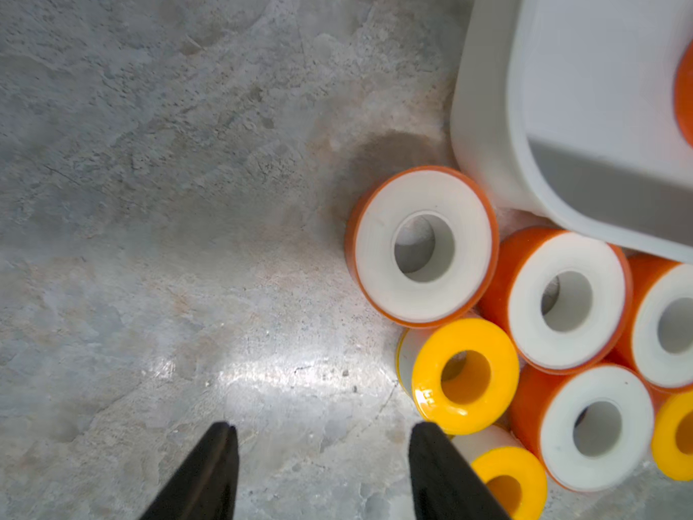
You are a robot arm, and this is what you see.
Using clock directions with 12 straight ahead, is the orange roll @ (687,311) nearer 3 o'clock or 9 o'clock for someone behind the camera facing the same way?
3 o'clock
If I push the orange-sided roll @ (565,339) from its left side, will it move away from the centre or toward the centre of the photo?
away from the centre
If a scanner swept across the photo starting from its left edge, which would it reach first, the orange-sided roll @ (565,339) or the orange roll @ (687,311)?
the orange-sided roll
